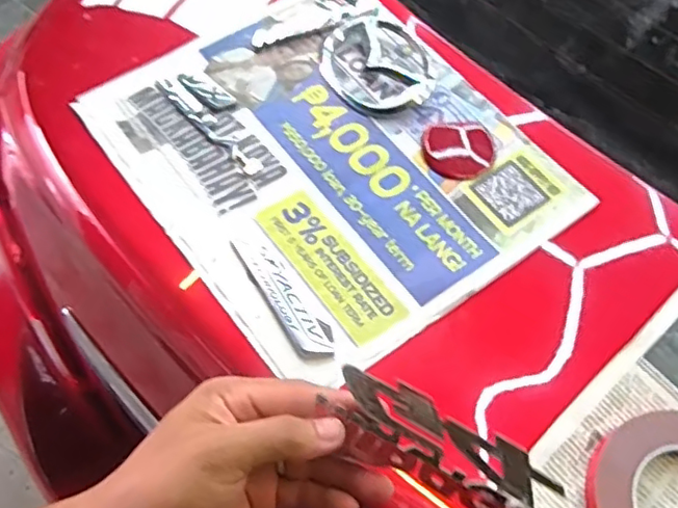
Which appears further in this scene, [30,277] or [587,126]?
[30,277]

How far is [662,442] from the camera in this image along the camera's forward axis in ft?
1.300

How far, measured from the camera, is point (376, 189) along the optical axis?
1.585 ft

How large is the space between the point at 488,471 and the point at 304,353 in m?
0.143

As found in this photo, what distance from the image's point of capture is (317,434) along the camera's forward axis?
0.955 feet

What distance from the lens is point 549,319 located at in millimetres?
443

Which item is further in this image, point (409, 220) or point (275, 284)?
point (409, 220)

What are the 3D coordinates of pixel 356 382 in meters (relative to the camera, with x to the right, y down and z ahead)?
(0.008, 0.064, 0.301)

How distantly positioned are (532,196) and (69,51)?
40.6cm

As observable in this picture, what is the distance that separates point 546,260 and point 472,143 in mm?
112

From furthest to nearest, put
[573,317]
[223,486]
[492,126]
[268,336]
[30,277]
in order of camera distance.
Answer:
[30,277] > [492,126] > [573,317] > [268,336] > [223,486]

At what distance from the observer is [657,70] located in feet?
1.778

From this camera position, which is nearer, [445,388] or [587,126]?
[445,388]

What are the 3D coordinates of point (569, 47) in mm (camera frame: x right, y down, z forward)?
(195, -175, 564)

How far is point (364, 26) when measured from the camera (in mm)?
554

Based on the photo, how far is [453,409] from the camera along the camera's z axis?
0.398 m

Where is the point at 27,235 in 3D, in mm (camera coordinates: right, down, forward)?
(-328, -19, 623)

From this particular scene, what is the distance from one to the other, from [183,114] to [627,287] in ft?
1.186

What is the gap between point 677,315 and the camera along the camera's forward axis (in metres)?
0.453

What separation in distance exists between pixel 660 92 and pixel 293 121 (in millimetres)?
300

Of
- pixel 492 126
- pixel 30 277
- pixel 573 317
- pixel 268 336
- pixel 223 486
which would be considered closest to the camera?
pixel 223 486

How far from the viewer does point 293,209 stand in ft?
1.523

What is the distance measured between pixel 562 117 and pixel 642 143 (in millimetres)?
66
